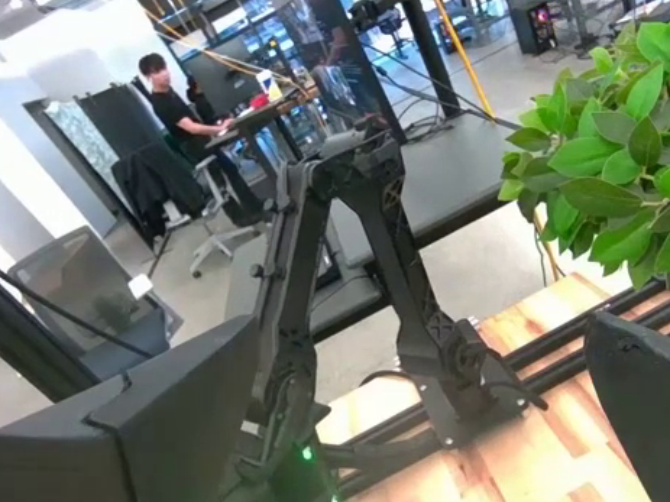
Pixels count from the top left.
Find the depth of pixel 352,143. (in m) Leave out the unit. Answer: 0.45
Distance of pixel 106,125 from the lens, in m? Leave out the unit. Answer: 3.91
I'm trying to tell which is farther from the camera, pixel 337,311 or pixel 204,481. Answer: pixel 337,311
How far away does pixel 88,201 sit from the point where this was shot, in m? Leave out the unit. Answer: 4.40
What's the camera's distance to pixel 240,33, in m? Leave out the unit. Answer: 3.78
Please tell me the depth of pixel 167,198 as seen from the camera. (in m) Leave out the unit. Answer: 3.76
